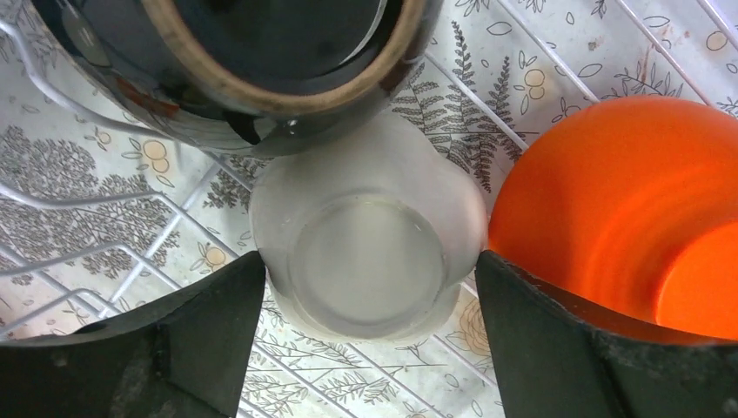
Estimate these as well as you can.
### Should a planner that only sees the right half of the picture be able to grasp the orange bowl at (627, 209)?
Yes

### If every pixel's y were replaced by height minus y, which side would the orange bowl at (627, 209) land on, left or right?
Right

